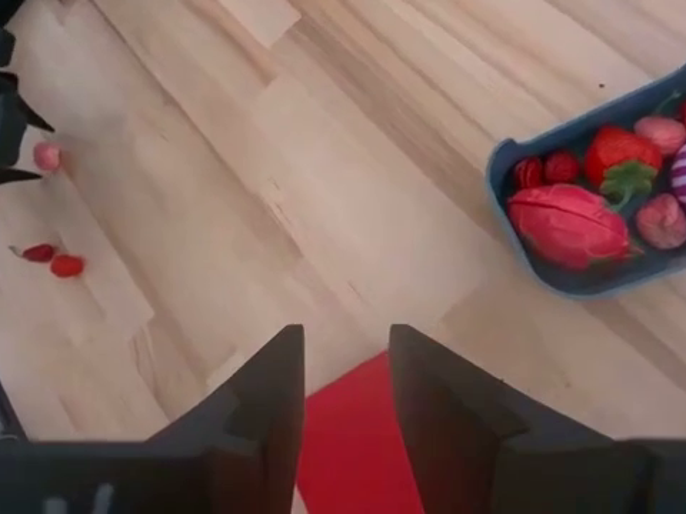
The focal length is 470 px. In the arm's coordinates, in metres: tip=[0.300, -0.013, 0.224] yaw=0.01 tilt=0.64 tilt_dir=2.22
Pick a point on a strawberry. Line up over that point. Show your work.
Strawberry: at (625, 150)
Going straight down, the gripper lands at: (462, 330)
Error right in the image ≈ 0.099 m
Error up in the image ≈ 0.103 m
Image right, in the arm's axes = (cos(yaw), sin(yaw)) = (cos(0.01), sin(0.01)) = (1.000, 0.010)
Image up, in the arm's axes = (-sin(yaw), cos(yaw)) = (-0.010, 1.000)
Move = error right * image right + error up * image up = 0.099 * (1.000, 0.010) + 0.103 * (-0.010, 1.000) = (0.098, 0.104) m
New position = tip + move = (0.300, -0.013) + (0.098, 0.104) = (0.398, 0.091) m
Distance to move = sqrt(0.098^2 + 0.104^2) = 0.143 m
Lined up before moving (within 0.02 m)? 0.143 >= 0.02, so no
